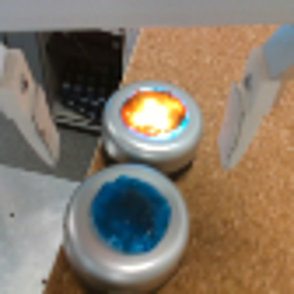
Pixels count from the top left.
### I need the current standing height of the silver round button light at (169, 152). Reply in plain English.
It's 4.0 centimetres tall.

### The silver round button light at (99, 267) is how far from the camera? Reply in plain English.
It's about 18.2 centimetres away.

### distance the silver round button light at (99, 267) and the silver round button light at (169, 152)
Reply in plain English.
Just about 8.3 centimetres.

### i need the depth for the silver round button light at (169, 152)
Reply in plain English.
About 23.1 centimetres.

